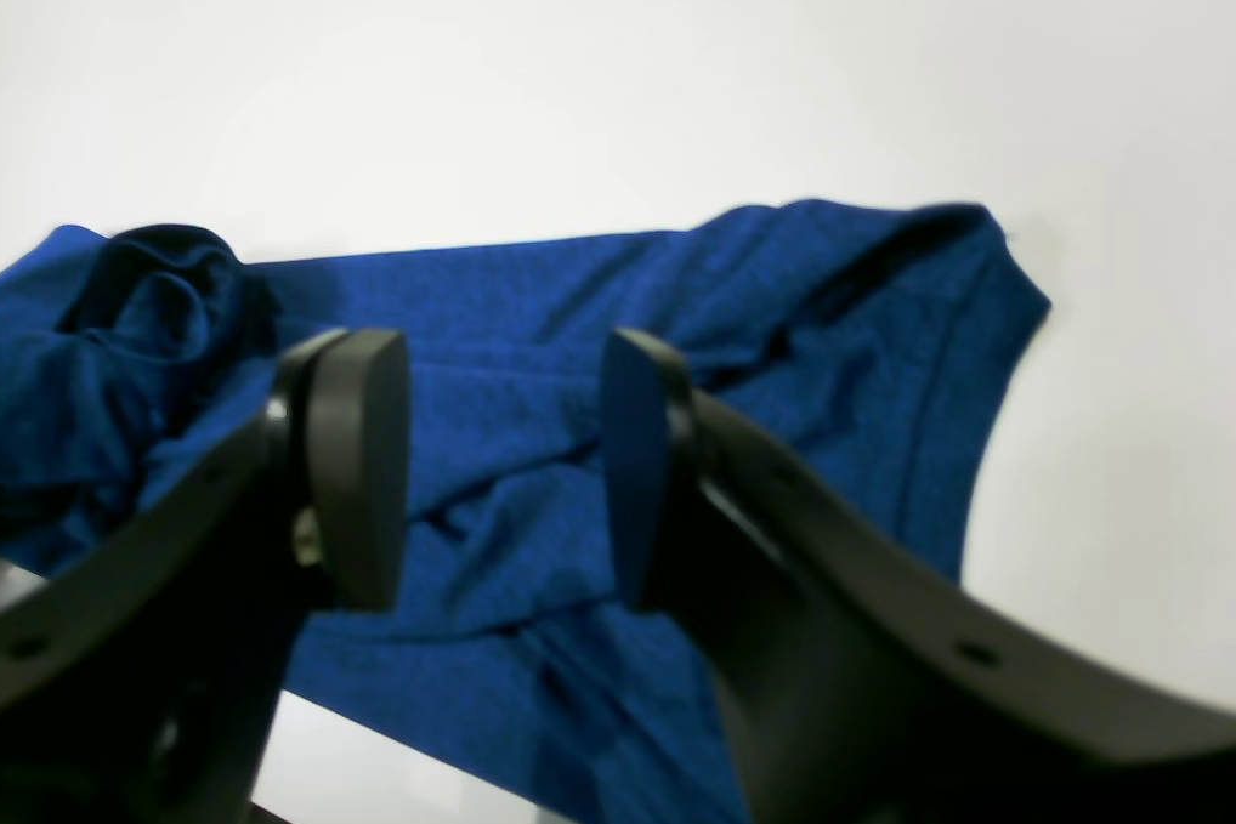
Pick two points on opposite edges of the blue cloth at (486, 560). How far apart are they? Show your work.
Physical size ≈ 18.2 cm
Endpoints: (479, 247), (492, 781)
Size in pixels = sqrt((492 - 479)^2 + (781 - 247)^2) = 534 px
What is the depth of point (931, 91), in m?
0.20
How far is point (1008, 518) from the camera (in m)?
0.17
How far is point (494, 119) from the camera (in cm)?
27.1
